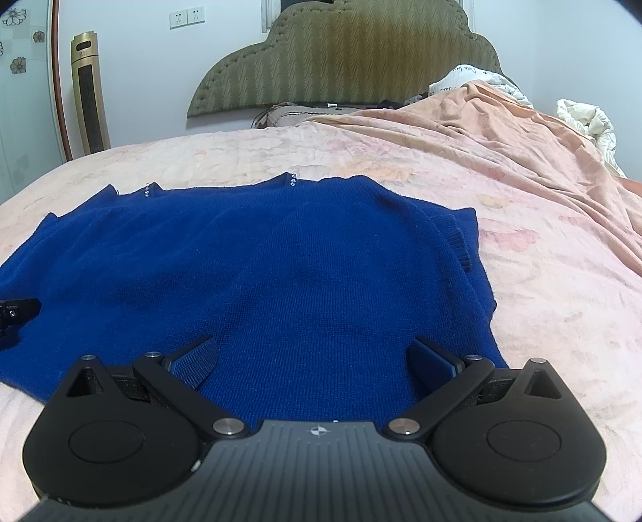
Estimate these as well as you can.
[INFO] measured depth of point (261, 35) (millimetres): 1105
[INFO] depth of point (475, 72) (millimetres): 614
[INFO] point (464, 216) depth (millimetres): 240
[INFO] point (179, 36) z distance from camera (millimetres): 999
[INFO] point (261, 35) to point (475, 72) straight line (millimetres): 1033
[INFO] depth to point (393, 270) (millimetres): 185
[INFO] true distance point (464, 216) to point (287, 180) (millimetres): 188
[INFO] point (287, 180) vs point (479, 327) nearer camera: point (479, 327)
